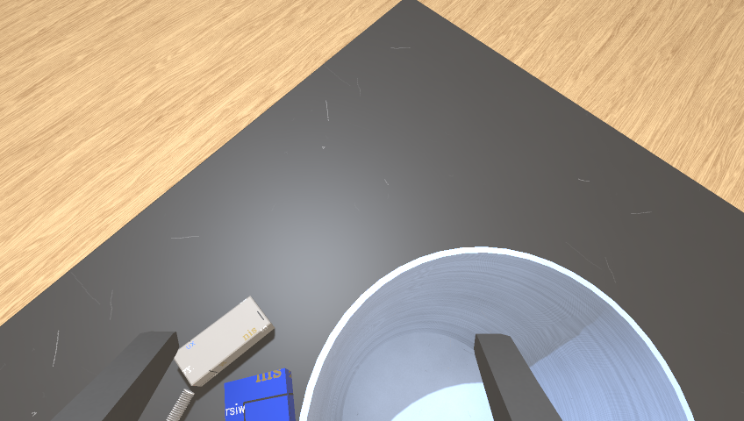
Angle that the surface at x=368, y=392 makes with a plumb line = 90°
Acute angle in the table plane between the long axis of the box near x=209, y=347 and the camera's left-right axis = 41°
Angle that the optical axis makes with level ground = 66°
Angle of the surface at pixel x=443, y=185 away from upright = 90°
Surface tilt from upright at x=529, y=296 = 3°
